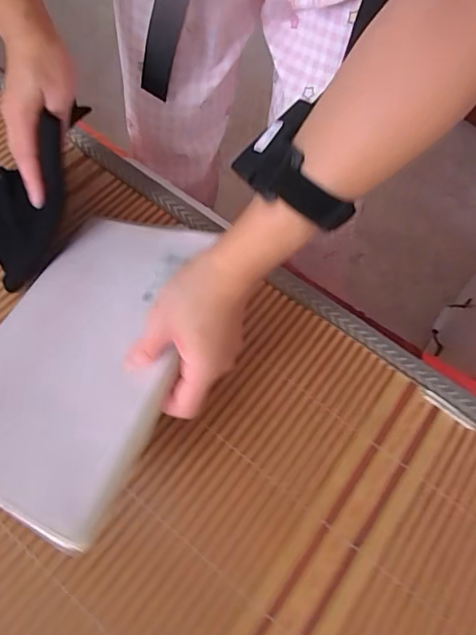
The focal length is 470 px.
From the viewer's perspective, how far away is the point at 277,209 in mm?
287

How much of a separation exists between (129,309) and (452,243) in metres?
0.953

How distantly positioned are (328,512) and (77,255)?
314mm

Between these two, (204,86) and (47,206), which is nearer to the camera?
(47,206)

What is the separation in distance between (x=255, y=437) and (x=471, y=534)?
188mm

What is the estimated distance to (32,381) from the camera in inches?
14.72

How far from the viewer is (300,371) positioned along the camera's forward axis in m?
0.449

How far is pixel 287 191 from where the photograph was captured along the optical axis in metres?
0.283

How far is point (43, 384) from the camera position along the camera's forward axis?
372 millimetres

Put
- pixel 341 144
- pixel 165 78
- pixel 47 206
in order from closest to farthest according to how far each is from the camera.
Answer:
pixel 341 144 < pixel 47 206 < pixel 165 78

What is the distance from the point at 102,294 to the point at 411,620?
0.350 m

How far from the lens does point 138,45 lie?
0.460m

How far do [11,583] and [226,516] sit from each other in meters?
0.166

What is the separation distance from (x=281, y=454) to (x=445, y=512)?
14.0 centimetres

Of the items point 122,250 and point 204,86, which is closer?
point 122,250

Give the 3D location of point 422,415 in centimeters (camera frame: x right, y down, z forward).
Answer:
(16.5, 8.6, 44.8)

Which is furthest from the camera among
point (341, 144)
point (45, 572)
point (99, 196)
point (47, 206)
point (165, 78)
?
point (99, 196)

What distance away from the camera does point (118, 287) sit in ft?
1.330

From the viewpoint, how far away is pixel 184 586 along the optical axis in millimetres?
366

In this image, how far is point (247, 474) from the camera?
0.405m

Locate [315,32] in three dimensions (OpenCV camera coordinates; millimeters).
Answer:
(74, -275, 444)

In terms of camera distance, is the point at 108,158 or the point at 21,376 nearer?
the point at 21,376

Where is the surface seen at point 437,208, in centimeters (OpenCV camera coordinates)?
(48.1, -27.0, 117.5)
